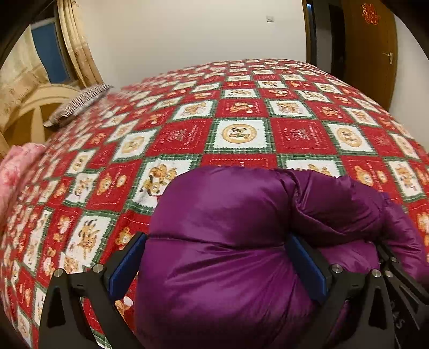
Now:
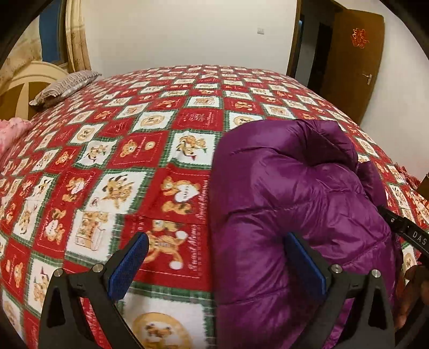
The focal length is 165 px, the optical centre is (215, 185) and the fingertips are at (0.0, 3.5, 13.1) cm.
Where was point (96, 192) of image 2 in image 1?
[74, 235]
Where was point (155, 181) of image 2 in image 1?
[115, 231]
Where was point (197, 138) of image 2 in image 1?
[168, 168]
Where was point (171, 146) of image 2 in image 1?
[139, 183]
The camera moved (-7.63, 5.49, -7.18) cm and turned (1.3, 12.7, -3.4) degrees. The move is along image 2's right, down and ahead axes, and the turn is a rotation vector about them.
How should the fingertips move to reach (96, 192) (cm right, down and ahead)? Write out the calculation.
Match in image 1: (74, 235)
Lens distortion: too large to triangulate
Depth ≈ 18.7 cm
Right of the camera ≈ -16.7 cm
Down from the camera ≈ 1.0 cm
Offset = (right, down, depth) - fingertips = (-16.7, 1.0, 18.7) - (0.0, 3.5, 13.1) = (-16.7, -2.5, 5.6) cm
Between the fingers? no
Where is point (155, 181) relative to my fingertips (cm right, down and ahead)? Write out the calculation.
Match in image 1: (115, 231)
Lens distortion: too large to triangulate
Depth ≈ 20.4 cm
Right of the camera ≈ -7.8 cm
Down from the camera ≈ -0.5 cm
Offset = (right, down, depth) - fingertips = (-7.8, -0.5, 20.4) - (0.0, 3.5, 13.1) = (-7.8, -4.0, 7.3) cm
Between the fingers? no
